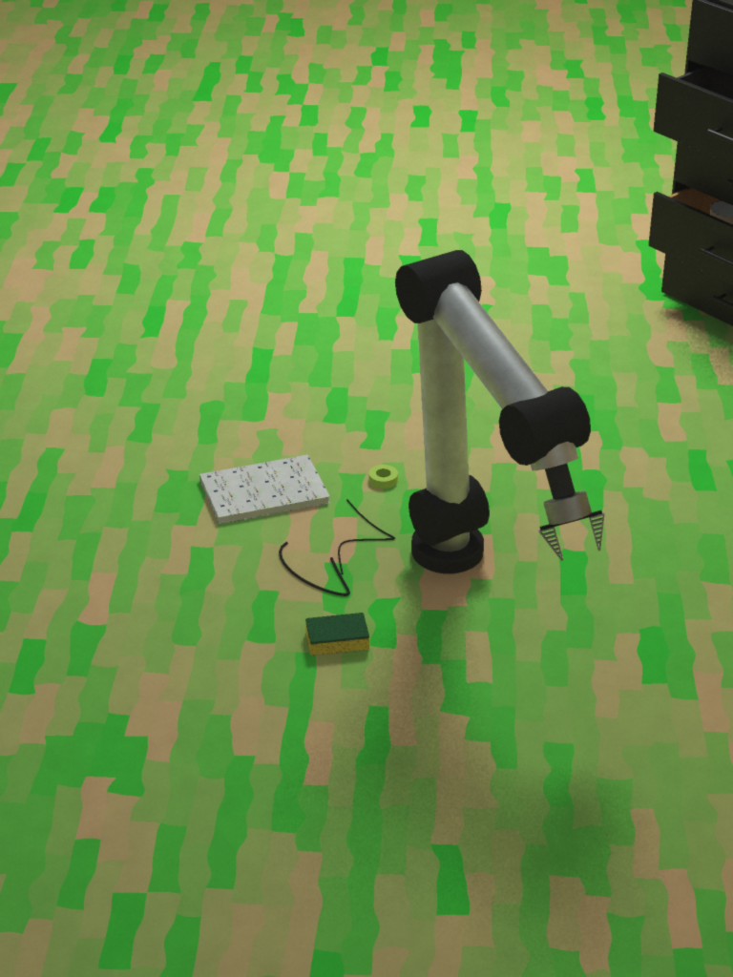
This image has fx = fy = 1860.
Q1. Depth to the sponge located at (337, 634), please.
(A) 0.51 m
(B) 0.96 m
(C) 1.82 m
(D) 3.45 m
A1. D

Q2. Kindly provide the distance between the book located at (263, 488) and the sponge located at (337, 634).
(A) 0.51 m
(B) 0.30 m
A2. A

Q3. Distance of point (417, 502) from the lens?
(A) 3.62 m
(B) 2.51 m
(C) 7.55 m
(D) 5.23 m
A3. A

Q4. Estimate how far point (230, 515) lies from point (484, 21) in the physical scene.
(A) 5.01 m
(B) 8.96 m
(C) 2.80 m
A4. C

